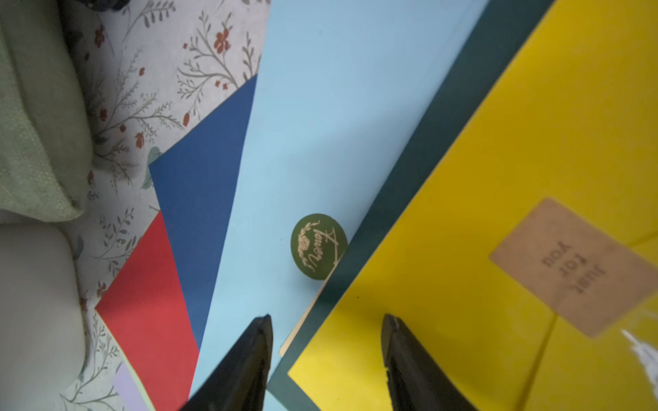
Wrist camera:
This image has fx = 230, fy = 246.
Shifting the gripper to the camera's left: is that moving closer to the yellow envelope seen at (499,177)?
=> No.
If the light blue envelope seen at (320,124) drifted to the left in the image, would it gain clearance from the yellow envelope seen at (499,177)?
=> Yes.
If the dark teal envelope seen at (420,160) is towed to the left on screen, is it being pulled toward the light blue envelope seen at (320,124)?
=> Yes.
